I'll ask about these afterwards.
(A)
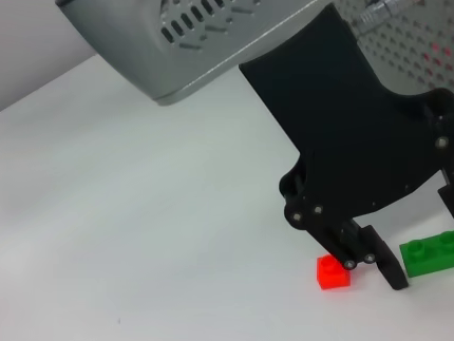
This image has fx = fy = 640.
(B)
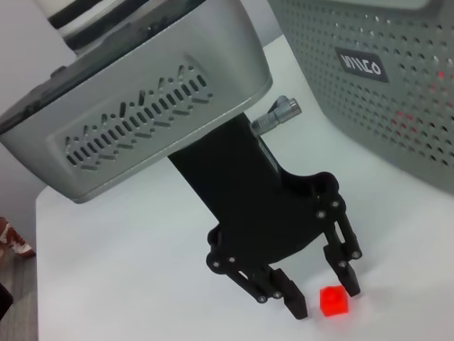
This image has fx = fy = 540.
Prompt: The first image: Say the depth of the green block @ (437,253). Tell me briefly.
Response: Around 0.325 m.

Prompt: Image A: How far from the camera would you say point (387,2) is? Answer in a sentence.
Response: It's roughly 0.349 m from the lens.

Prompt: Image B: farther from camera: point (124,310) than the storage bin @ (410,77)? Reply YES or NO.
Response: YES

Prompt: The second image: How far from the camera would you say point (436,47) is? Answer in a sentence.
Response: It's about 0.283 m away.

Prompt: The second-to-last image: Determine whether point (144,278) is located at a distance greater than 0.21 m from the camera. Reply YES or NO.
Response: YES

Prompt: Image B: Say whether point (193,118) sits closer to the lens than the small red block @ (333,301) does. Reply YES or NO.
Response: YES

